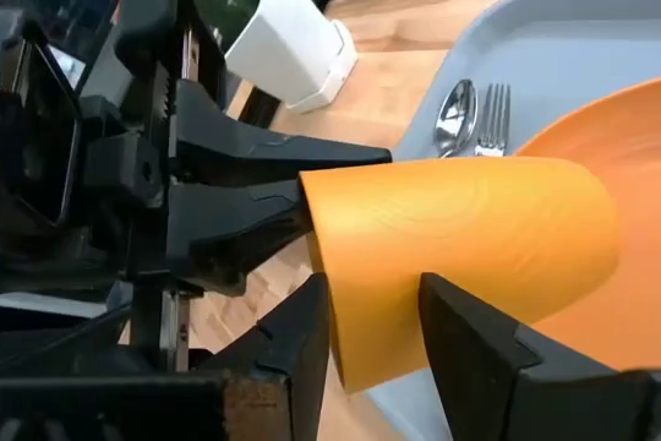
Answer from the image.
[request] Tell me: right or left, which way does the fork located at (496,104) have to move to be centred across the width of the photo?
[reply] Left.
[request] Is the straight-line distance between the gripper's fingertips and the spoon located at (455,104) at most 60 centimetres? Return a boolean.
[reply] True
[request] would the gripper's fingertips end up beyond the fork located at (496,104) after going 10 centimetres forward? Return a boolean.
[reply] False
